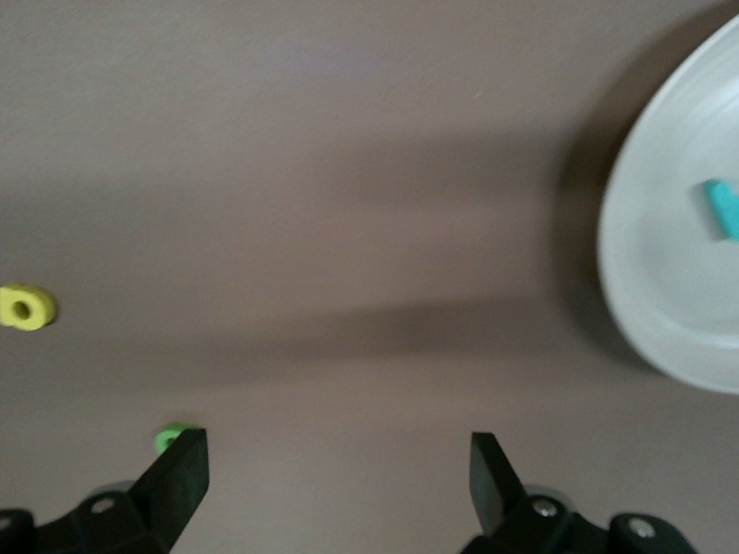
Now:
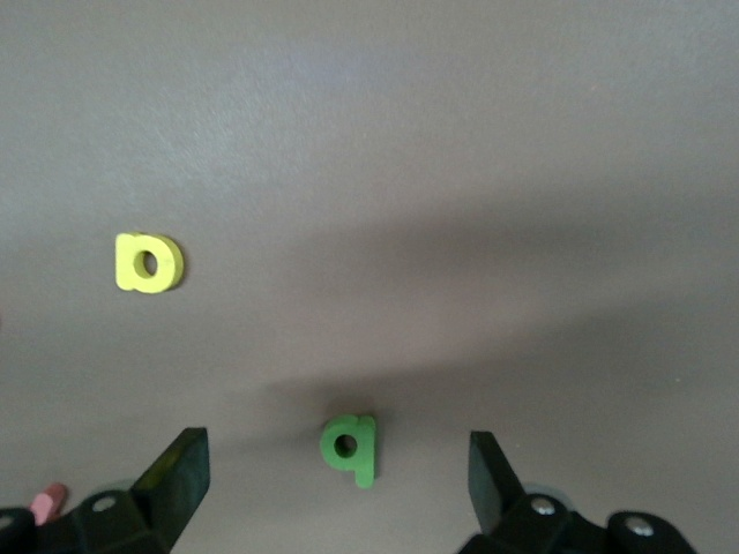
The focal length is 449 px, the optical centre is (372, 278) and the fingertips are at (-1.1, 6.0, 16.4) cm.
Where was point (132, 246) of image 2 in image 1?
[10, 297]
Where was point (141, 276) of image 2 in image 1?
[18, 318]
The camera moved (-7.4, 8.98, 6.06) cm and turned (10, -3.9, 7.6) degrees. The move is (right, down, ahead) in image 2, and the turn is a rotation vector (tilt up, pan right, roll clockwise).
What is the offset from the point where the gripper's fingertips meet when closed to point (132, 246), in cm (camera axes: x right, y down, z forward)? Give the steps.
Match in image 1: (10, 297)
Lens distortion: small
With the camera's turn undone = (10, 297) rotated by (-10, 3.9, -7.6) degrees = (58, 419)
Disparity in y = 419 - 246 = 173 px
Pixels from centre = 419 - 278 = 141 px
Depth = (focal length * move down - pixels from centre * move ahead) / disparity = (449 * 8.98 - 141 * 6.06) / 173 = (4032.02 - 854.46) / 173 = 3177.56 / 173 = 18.4 cm
Right of the camera ≈ -10.0 cm
Down from the camera ≈ -1.3 cm
From the fingertips = (right, down, depth) - fingertips = (-10.0, -1.3, 18.4) - (-1.1, 6.0, 16.4) = (-8.9, -7.3, 2.0) cm
Would closing now pinch that exact spot? no
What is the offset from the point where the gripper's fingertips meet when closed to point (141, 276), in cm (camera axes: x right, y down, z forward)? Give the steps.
Match in image 1: (18, 318)
Lens distortion: small
With the camera's turn undone = (18, 318) rotated by (-10, 3.9, -7.6) degrees = (66, 440)
Disparity in y = 440 - 276 = 164 px
Pixels from centre = 440 - 278 = 162 px
Depth = (focal length * move down - pixels from centre * move ahead) / disparity = (449 * 8.98 - 162 * 6.06) / 164 = (4032.02 - 981.72) / 164 = 3050.3 / 164 = 18.6 cm
Right of the camera = (x - centre x) * depth / focal length = (141 - 372) * 18.6 / 449 = -9.6 cm
Down from the camera = (y - centre y) * depth / focal length = (276 - 278) * 18.6 / 449 = -0.1 cm
From the fingertips = (right, down, depth) - fingertips = (-9.6, -0.1, 18.6) - (-1.1, 6.0, 16.4) = (-8.5, -6.1, 2.2) cm
Would closing now pinch that exact spot? no
